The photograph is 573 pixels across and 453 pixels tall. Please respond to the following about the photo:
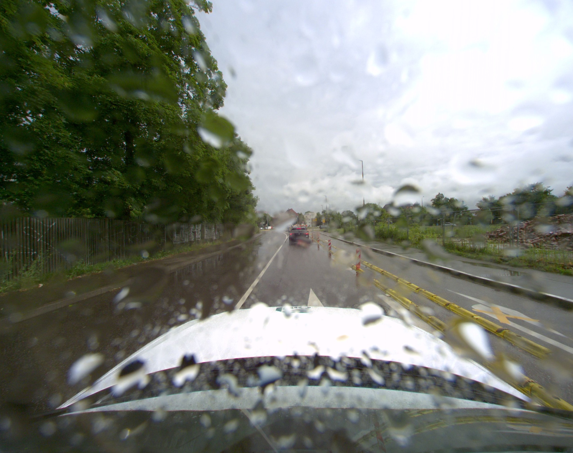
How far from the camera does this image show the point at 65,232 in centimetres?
734

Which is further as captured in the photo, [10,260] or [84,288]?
[84,288]

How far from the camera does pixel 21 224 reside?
6160 mm

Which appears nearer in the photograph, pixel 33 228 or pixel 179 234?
pixel 33 228

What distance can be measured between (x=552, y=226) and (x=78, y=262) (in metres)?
25.1

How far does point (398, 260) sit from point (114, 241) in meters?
13.0

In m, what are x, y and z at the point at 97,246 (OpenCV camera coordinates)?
(-7.63, 0.81, 8.46)

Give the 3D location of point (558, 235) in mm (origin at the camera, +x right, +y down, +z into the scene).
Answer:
(14224, 539, 11375)

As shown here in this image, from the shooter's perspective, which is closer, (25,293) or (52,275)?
(25,293)

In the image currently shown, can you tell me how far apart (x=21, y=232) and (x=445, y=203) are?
3117 inches

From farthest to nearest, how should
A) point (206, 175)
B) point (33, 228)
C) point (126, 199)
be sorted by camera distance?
point (206, 175) > point (126, 199) > point (33, 228)

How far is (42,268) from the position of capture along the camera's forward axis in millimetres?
5881

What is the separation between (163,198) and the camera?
9.34 meters

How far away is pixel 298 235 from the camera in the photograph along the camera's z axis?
1830 cm

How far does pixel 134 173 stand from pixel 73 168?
2.25m

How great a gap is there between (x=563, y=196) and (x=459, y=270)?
97.6 metres

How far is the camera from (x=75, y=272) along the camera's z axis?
690 centimetres

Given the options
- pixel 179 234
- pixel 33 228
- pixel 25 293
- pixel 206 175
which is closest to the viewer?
pixel 25 293

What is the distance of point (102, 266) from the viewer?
7.95 metres

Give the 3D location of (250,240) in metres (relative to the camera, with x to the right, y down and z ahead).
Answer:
(-5.20, 1.99, 27.70)

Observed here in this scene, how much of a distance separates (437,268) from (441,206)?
67.8m

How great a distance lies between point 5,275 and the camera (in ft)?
17.1

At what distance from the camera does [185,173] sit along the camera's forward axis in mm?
9750
